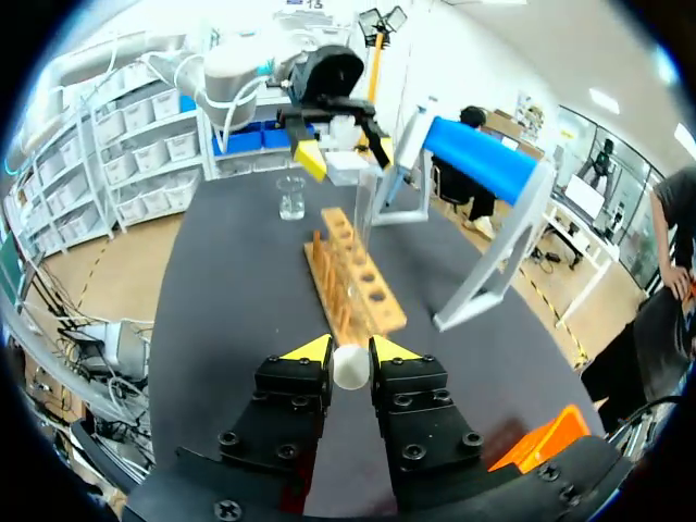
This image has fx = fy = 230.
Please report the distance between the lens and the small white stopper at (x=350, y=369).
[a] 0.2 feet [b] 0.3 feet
[b] 0.3 feet
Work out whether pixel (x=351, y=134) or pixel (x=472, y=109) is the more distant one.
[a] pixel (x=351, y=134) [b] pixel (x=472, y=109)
[a] pixel (x=351, y=134)
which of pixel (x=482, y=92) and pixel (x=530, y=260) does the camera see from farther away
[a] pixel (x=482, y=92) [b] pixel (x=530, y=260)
[a] pixel (x=482, y=92)
